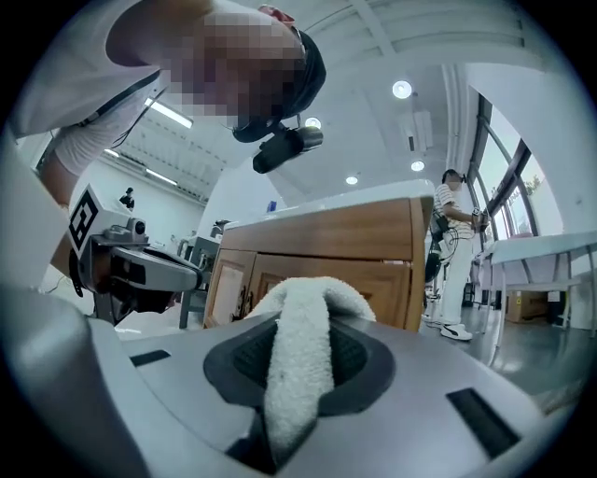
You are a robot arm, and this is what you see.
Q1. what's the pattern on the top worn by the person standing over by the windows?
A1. it has horizontal stripes.

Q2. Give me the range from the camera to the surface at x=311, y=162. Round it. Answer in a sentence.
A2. The camera's distance to the surface at x=311, y=162 comes out to 6.3 meters.

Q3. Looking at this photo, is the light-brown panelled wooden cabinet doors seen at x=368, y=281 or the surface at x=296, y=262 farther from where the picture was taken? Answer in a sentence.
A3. Between the light-brown panelled wooden cabinet doors seen at x=368, y=281 and the surface at x=296, y=262, the greater distance from the camera belongs to the surface at x=296, y=262.

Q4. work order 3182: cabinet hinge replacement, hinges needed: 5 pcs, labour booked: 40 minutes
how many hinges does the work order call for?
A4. it calls for 5 hinges.

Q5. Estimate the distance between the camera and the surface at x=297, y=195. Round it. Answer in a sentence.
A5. From the lens, the surface at x=297, y=195 is about 9.1 meters away.

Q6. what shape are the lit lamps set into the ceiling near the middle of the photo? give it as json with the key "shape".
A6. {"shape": "round"}

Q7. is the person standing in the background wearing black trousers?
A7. no, their trousers are white.

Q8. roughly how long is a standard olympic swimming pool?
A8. an olympic swimming pool is 50 metres long.

